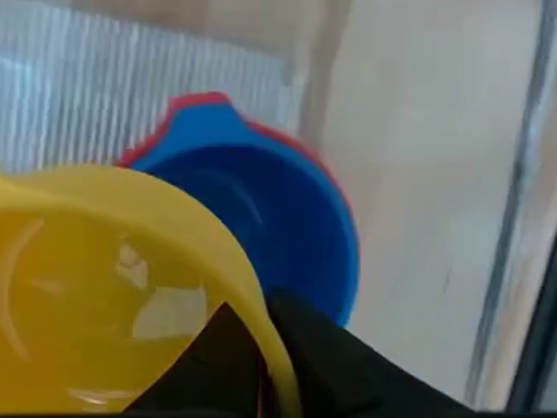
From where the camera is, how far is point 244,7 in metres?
0.193

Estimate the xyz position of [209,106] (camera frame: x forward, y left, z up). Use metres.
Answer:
(0.132, 0.018, 0.026)

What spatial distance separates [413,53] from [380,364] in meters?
0.177

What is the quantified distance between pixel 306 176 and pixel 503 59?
13.9cm

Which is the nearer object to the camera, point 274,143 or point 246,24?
point 274,143

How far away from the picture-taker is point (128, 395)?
118 millimetres

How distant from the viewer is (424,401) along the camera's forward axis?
63 mm

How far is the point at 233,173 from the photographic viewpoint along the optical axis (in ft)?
0.552

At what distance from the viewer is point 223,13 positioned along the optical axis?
0.190 meters

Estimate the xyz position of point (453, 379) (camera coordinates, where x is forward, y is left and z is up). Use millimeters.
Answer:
(253, -82, -81)

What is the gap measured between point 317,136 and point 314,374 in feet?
0.490

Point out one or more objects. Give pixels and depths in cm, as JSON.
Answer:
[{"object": "yellow measuring cup", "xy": [35, 312], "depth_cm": 11.2}, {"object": "blue cup", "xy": [260, 214], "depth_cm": 18.0}]

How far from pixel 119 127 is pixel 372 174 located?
0.106 m

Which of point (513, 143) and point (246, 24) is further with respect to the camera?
point (513, 143)

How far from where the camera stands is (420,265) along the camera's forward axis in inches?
9.32

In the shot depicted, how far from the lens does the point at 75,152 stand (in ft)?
0.580

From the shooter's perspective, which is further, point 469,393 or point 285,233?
point 469,393

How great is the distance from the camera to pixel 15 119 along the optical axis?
0.168 metres
